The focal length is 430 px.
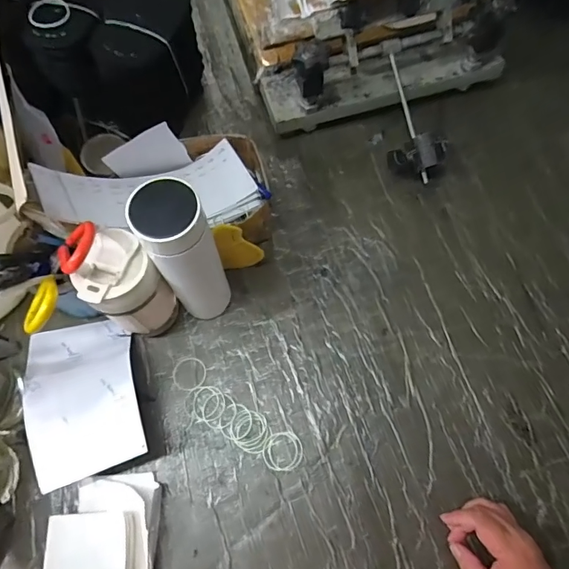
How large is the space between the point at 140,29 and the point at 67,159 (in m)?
0.191

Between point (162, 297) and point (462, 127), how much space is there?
520mm

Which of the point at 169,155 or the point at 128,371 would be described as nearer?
the point at 128,371

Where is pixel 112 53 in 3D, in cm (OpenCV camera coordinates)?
(-21.1, -28.4, 52.8)

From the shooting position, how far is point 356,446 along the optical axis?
51.2cm

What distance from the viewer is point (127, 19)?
547 mm

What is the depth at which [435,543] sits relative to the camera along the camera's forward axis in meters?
0.473

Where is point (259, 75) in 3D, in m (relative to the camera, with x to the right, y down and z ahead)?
(-0.038, -0.315, 0.649)

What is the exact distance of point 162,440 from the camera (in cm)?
51.9

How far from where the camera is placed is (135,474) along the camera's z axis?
498 millimetres

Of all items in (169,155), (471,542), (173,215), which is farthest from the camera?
(169,155)

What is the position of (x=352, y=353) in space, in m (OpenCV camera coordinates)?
(0.087, 0.088, 0.552)

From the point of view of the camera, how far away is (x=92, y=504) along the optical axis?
0.474m

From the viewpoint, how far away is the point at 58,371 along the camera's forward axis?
0.501 m

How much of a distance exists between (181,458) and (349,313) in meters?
0.273

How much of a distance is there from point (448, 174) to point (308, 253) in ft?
0.821

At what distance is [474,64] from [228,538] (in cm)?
70.8

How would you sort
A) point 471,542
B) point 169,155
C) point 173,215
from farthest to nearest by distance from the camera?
point 169,155 > point 471,542 > point 173,215

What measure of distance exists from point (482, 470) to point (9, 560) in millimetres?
536

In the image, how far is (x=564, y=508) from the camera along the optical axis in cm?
48.1

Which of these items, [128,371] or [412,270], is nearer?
[128,371]

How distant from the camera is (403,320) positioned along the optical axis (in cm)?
56.8

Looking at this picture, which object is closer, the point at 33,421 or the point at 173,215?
the point at 173,215
